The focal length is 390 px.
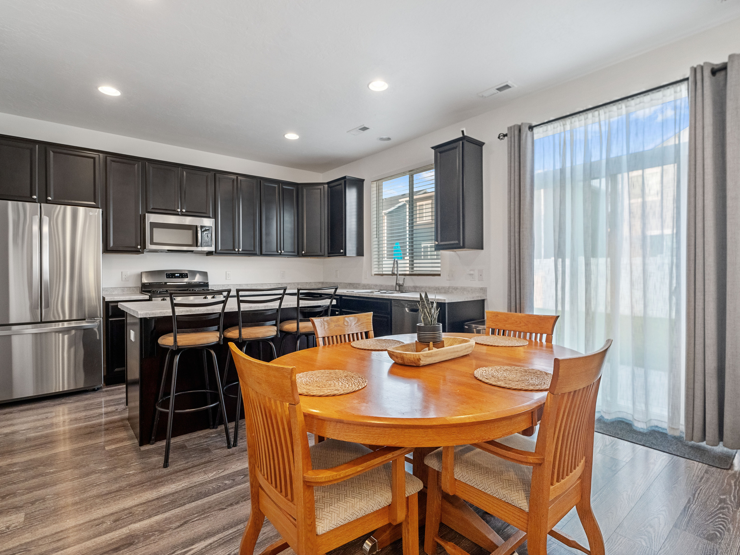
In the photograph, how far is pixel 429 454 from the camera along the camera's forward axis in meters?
1.48

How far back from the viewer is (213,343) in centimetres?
254

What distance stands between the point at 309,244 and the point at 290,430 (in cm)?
461

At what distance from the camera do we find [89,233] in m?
3.69

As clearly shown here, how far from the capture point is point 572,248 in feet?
10.3

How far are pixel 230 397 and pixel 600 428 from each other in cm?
274

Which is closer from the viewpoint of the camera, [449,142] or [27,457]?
[27,457]

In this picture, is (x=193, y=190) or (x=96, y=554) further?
(x=193, y=190)

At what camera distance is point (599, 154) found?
2.97 metres

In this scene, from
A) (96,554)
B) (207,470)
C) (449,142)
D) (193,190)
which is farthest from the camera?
(193,190)

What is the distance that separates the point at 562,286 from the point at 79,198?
4.64m

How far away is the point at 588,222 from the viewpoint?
3019 millimetres

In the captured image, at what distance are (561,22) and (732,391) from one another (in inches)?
97.0

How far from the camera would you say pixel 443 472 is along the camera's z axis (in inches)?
54.2

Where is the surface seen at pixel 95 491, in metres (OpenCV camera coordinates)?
(-1.42, 1.11, 1.99)

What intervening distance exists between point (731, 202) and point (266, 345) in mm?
3227

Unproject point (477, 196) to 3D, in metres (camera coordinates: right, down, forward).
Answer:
(1.05, -0.79, 3.80)

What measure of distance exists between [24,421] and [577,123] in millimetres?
4933

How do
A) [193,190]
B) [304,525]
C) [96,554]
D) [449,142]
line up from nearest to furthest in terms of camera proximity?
[304,525]
[96,554]
[449,142]
[193,190]

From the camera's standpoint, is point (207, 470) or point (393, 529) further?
point (207, 470)

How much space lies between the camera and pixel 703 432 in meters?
2.42

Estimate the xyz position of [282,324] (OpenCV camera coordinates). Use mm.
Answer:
(-719, 383, 3168)

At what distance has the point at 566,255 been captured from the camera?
3.18 m
